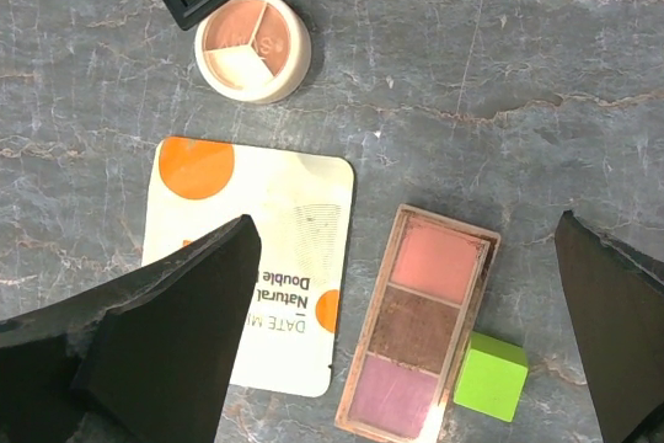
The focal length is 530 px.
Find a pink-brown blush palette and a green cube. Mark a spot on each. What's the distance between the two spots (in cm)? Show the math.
Pink-brown blush palette: pixel (422, 327), depth ~ 23.6 cm
Green cube: pixel (492, 375), depth ~ 21.5 cm
Difference across the image ~ 3.1 cm
Depth difference = 23.6 - 21.5 = 2.1 cm
Total distance = sqrt(difference across the image**2 + depth difference**2) = sqrt(3.1**2 + 2.1**2) = 3.7 cm
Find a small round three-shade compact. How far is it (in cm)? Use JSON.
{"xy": [252, 47], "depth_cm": 23.4}
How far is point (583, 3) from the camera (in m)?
0.234
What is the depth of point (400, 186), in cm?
24.4
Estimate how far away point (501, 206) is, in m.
0.239
